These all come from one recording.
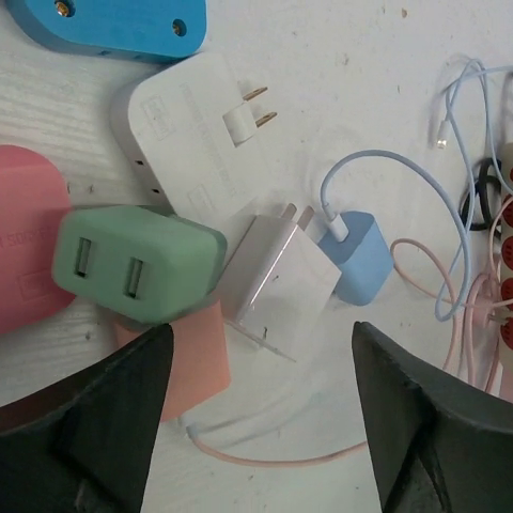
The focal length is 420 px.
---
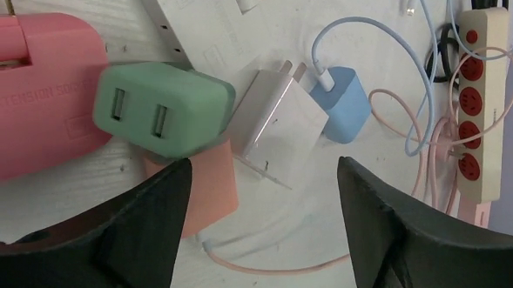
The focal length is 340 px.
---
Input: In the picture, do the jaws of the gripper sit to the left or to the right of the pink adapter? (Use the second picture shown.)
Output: right
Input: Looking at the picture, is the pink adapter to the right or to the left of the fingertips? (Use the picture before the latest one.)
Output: left
